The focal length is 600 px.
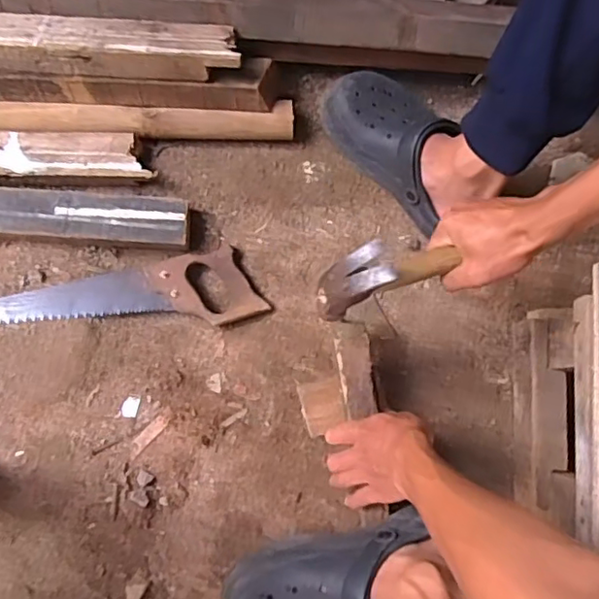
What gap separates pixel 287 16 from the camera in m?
0.69

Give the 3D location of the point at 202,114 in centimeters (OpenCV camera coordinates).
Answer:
(-12.2, -23.3, 73.7)

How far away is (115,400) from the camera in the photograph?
0.74m

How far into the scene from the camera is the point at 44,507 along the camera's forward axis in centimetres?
70.4

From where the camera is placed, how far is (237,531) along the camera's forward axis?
2.339ft

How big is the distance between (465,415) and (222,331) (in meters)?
0.32

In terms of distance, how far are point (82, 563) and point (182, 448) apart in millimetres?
166

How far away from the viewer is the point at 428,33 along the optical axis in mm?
689

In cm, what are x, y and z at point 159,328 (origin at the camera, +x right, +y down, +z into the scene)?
(-17.8, 3.6, 76.4)

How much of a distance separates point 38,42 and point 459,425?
674mm

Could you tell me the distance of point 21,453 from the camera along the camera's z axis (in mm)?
710

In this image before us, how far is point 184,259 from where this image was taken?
29.17 inches

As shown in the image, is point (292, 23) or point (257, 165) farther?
point (257, 165)

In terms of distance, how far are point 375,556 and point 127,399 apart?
13.64 inches

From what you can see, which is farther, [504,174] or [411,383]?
[411,383]

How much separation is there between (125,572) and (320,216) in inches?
19.03

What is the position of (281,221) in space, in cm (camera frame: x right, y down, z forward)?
(-2.4, -10.2, 77.4)

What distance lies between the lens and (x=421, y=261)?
21.95 inches

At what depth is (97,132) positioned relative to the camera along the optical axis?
2.409ft

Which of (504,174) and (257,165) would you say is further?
(257,165)

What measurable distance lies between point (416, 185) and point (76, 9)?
456 millimetres
